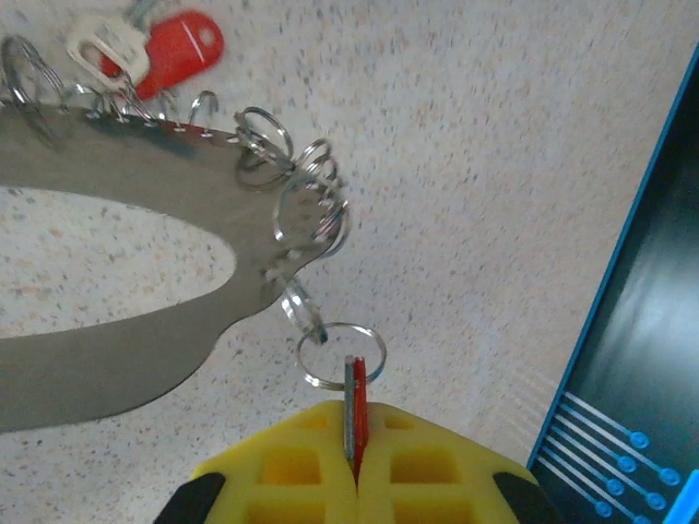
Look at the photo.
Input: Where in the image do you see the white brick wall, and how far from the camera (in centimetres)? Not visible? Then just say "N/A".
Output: N/A
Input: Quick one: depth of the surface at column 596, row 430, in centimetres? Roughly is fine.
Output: Roughly 53 cm
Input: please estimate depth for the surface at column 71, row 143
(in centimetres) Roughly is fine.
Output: Roughly 16 cm
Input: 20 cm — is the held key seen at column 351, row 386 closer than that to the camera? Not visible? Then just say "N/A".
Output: Yes
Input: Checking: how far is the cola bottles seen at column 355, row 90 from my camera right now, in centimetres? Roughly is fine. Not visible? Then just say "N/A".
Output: N/A
